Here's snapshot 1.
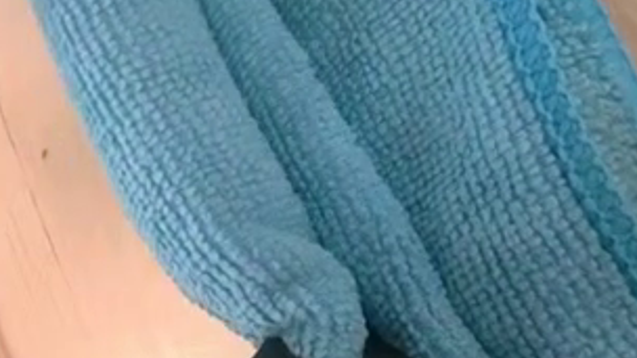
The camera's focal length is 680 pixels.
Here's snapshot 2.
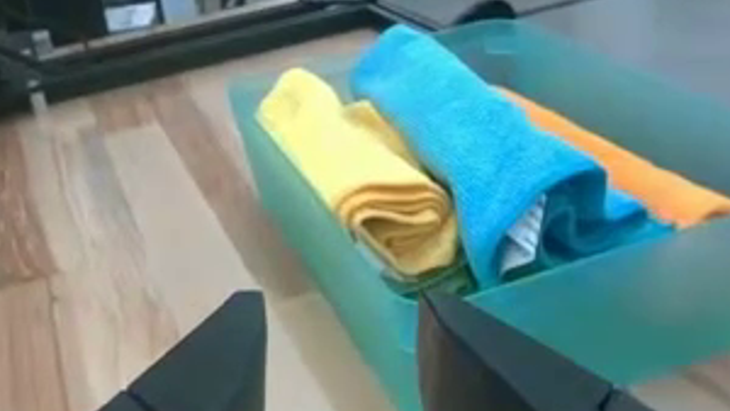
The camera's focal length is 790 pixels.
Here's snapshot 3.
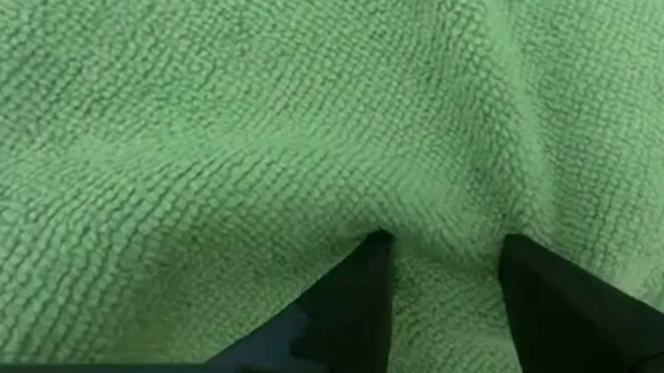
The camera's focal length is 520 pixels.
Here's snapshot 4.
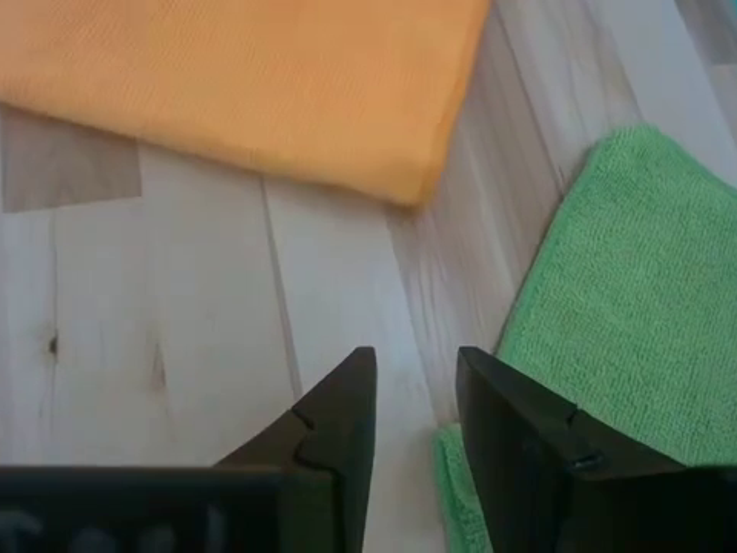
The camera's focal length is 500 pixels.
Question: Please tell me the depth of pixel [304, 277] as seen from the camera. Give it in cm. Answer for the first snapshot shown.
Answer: 9.9 centimetres

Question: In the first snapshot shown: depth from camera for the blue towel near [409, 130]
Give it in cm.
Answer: 12.3 centimetres

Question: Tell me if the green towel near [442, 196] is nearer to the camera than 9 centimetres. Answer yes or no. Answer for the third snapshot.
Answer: no

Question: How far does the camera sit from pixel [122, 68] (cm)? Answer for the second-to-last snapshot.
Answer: 10.6 centimetres

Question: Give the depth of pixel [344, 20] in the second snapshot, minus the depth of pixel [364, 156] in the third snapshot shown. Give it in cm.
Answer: 63.7 centimetres

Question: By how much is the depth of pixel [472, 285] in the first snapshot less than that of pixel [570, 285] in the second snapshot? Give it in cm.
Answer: 15.4 centimetres

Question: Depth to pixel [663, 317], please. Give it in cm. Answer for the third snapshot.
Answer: 6.5 centimetres

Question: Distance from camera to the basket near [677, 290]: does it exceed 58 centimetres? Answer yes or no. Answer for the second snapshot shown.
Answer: no

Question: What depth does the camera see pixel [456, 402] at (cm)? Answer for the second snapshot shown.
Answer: 9.0 centimetres

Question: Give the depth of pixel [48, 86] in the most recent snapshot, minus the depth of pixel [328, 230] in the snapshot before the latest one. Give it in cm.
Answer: 7.4 centimetres

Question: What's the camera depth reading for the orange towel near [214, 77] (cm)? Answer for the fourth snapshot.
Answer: 19.0 centimetres

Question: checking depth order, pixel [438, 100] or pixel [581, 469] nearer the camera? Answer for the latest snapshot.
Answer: pixel [581, 469]

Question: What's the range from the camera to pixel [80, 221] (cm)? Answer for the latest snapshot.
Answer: 17.3 centimetres

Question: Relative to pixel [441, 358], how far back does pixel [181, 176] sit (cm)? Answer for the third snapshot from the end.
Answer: 40.8 centimetres

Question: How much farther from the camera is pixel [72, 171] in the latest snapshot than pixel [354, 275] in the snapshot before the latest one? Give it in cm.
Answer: 9.2 centimetres

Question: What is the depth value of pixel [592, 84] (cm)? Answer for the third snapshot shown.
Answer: 10.9 centimetres

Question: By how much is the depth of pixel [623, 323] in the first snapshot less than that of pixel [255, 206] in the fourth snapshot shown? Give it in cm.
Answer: 7.9 centimetres

